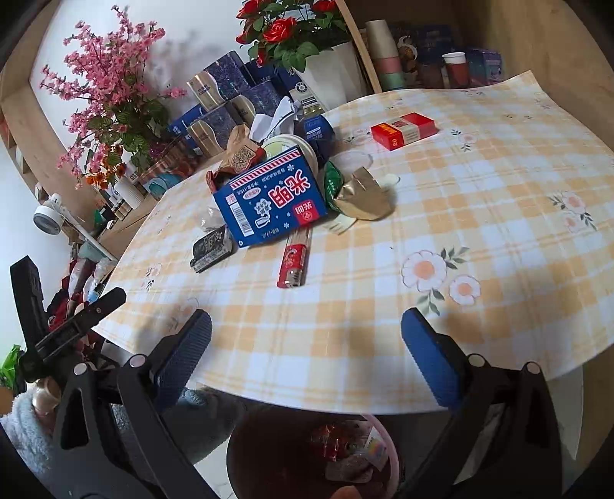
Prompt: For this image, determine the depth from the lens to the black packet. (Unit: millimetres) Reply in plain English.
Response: About 295 millimeters.

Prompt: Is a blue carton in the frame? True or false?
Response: true

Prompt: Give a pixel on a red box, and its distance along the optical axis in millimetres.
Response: (x=402, y=128), 294 millimeters

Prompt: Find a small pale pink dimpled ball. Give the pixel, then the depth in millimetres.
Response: No small pale pink dimpled ball in view, so I can't say.

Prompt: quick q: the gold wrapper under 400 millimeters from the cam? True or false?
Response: true

